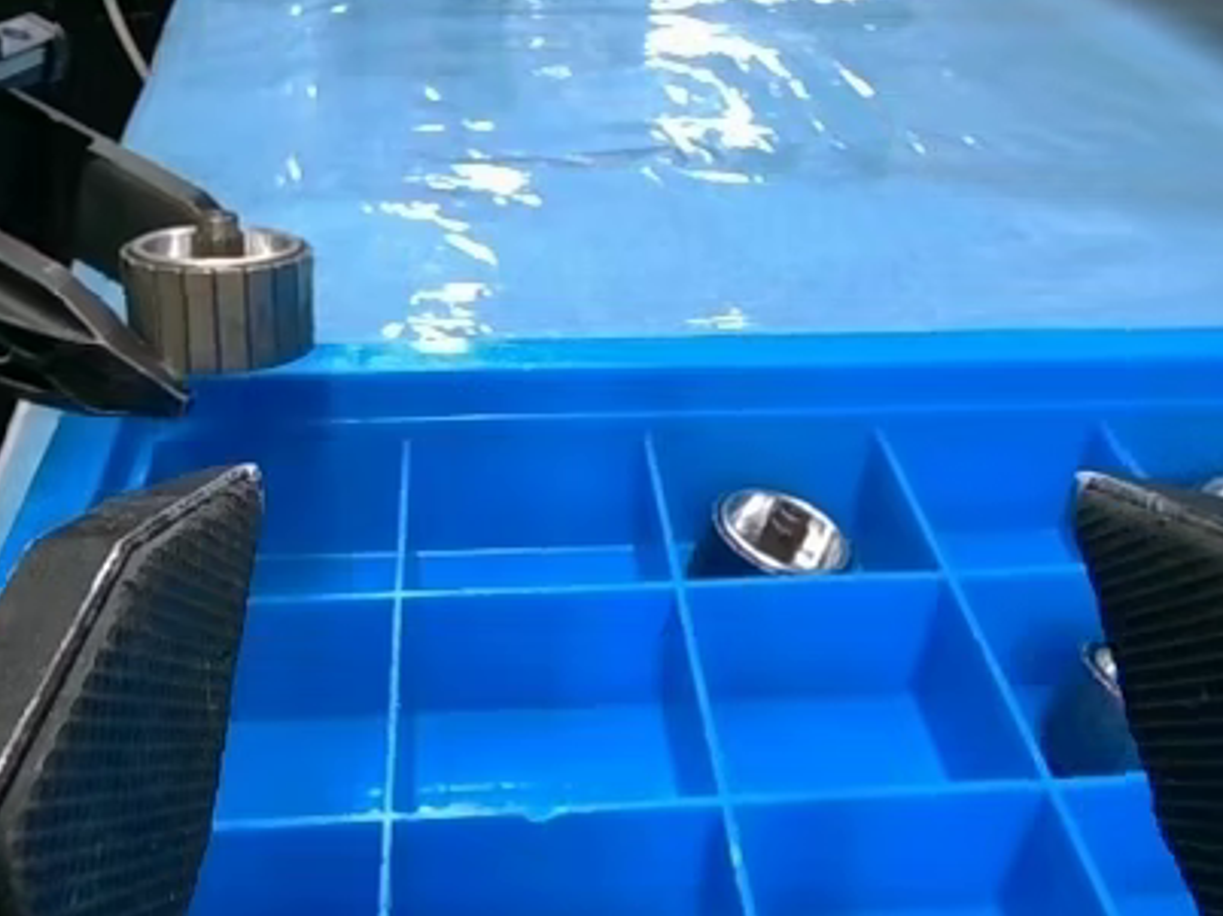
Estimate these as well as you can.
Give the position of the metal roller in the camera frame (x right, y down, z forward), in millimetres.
(-53, -18, 205)
